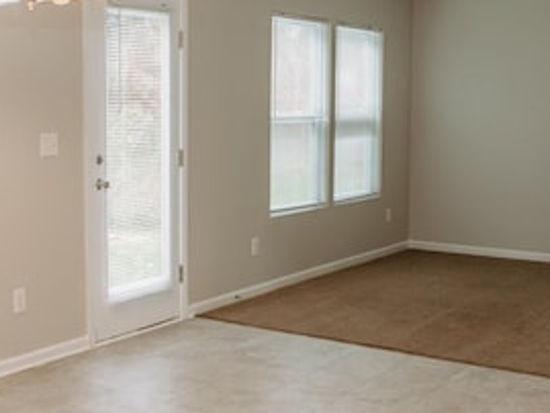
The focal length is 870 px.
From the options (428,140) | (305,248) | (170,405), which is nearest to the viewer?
(170,405)

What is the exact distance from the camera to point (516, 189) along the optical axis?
8063mm

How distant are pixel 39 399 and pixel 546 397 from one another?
234cm

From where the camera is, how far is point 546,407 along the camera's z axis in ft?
13.4

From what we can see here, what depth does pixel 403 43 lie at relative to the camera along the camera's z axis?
27.0 ft

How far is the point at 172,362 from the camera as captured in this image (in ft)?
14.9

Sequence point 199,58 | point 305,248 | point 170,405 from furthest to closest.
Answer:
point 305,248
point 199,58
point 170,405

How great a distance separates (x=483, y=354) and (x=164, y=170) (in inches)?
82.0

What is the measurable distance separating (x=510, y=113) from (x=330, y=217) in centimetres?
203

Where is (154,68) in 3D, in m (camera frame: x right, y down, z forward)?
(-0.72, -0.83, 5.12)

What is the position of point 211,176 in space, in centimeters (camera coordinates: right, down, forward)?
(-42, -19, 567)

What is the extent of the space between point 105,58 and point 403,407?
239 cm

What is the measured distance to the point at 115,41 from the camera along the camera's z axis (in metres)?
4.79

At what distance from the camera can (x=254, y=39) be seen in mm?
6038

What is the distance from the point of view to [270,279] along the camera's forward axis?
643 centimetres

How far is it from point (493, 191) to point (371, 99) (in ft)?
4.67

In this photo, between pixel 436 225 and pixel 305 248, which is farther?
pixel 436 225

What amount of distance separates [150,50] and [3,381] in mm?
2113

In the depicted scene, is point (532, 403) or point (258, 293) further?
point (258, 293)

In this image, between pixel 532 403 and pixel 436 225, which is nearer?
pixel 532 403

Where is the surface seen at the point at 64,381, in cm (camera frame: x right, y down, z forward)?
(-103, 86, 417)

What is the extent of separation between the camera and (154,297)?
523 cm

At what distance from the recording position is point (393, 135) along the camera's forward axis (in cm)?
819
